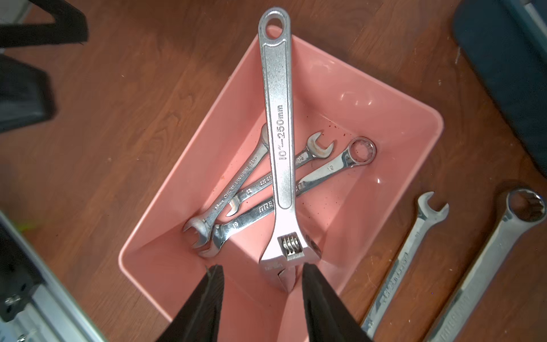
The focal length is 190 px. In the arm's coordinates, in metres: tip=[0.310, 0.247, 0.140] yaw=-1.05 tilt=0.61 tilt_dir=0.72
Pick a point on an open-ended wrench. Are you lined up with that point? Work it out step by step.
Open-ended wrench: pixel (202, 222)
Going straight down, the gripper lands at: (280, 238)
Gap right in the picture ≈ -0.097 m
Gap up in the picture ≈ 0.008 m
Picture right, in the arm's axes = (cos(yaw), sin(yaw)) = (cos(-1.05), sin(-1.05)) = (0.498, -0.867)
Picture up, in the arm's axes = (-sin(yaw), cos(yaw)) = (0.867, 0.498)
Move = gap right × picture right + gap up × picture up = -0.097 × (0.498, -0.867) + 0.008 × (0.867, 0.498) = (-0.041, 0.088) m
Target = tip + move = (0.310, 0.247) + (-0.041, 0.088) = (0.269, 0.335) m
Length of the move = √((-0.041)² + 0.088²) = 0.097 m
Lined up (within 0.02 m)? 0.097 ≥ 0.02, so no
